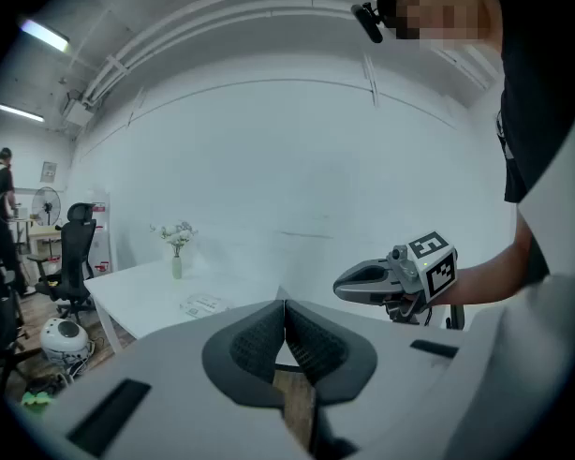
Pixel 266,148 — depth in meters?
0.802
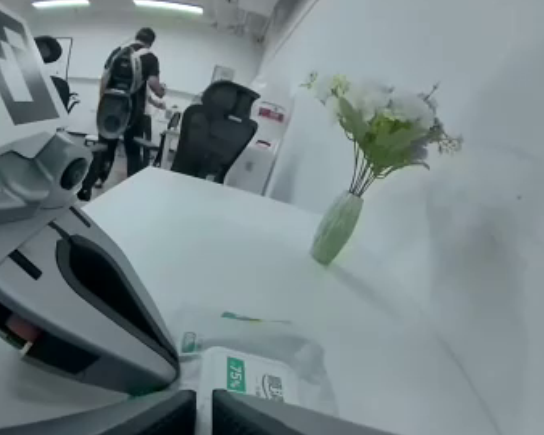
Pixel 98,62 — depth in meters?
3.718
